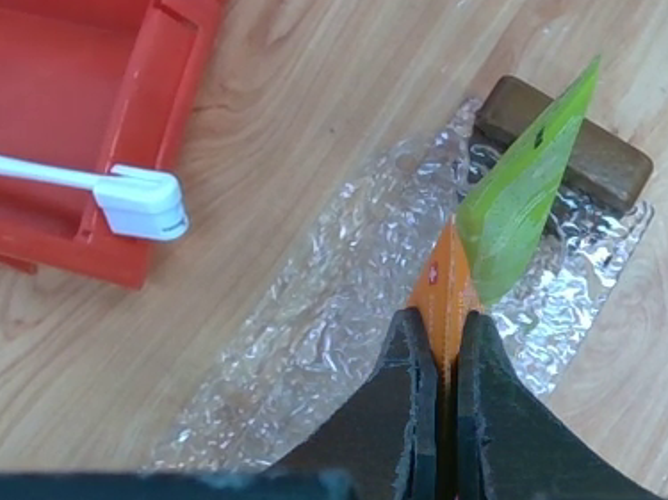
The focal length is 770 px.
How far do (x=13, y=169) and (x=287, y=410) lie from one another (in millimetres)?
134

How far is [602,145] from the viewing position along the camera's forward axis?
238mm

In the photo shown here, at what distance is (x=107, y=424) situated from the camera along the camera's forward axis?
1.038 feet

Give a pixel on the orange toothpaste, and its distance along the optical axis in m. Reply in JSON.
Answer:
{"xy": [442, 290], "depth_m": 0.128}

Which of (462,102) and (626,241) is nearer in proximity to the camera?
(626,241)

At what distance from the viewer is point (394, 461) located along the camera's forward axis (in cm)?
8.0

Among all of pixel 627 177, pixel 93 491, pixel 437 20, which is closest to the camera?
pixel 93 491

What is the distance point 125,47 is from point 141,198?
0.346 feet

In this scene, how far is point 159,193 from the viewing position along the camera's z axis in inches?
10.75

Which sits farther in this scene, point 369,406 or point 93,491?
point 369,406

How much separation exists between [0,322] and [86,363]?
0.038m

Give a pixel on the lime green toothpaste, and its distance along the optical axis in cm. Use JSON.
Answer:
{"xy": [524, 189], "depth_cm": 18.2}

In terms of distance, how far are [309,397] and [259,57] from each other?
148mm

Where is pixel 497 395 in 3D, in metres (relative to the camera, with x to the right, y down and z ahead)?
(0.022, 0.019, 0.099)

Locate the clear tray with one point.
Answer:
(309, 340)

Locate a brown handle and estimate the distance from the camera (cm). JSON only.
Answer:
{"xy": [606, 162], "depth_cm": 23.7}

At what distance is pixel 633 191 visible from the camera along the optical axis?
9.30 inches

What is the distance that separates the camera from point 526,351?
0.781 ft

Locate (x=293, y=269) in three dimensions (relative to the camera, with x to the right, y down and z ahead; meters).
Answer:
(-0.015, 0.008, 0.323)

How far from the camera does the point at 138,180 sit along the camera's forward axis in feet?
0.910

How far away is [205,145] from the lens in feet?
1.107
